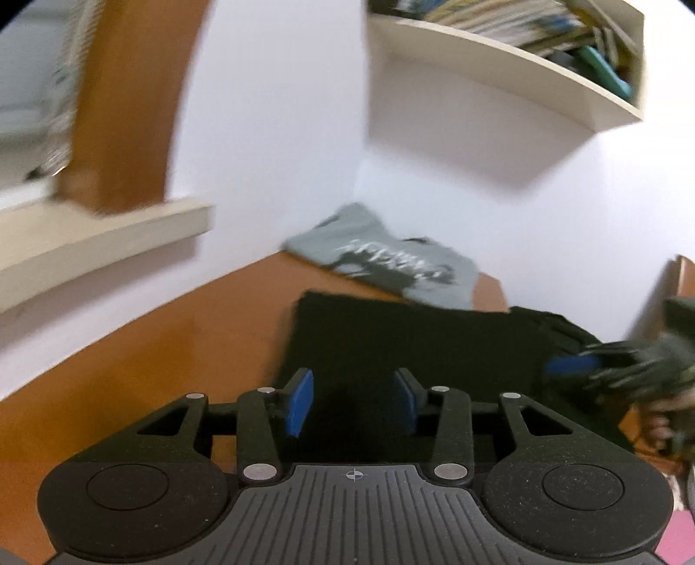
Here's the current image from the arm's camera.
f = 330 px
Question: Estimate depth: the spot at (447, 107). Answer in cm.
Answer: It's roughly 63.3 cm from the lens.

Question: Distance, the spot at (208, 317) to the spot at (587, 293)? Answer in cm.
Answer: Close to 83.2 cm.

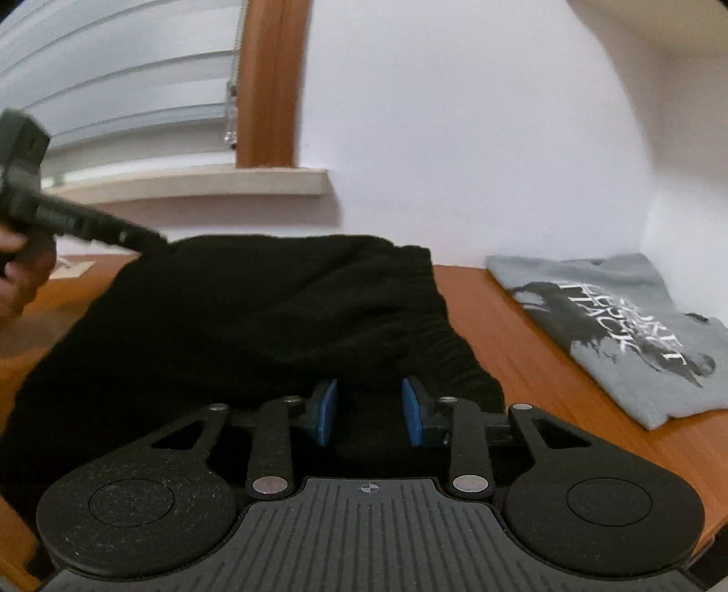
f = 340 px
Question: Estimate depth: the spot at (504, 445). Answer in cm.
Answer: It's roughly 7.4 cm from the lens.

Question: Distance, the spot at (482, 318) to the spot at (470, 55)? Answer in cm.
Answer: Close to 32.6 cm.

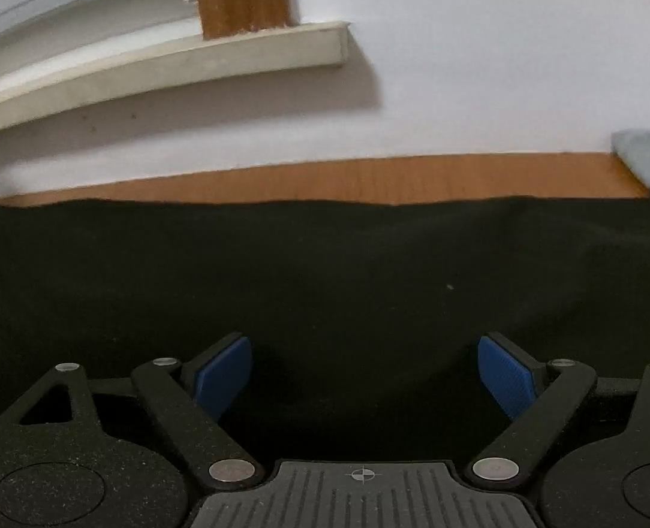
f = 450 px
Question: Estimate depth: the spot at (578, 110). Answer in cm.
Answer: It's roughly 30.3 cm from the lens.

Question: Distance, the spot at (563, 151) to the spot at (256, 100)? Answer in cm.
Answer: Close to 25.2 cm.

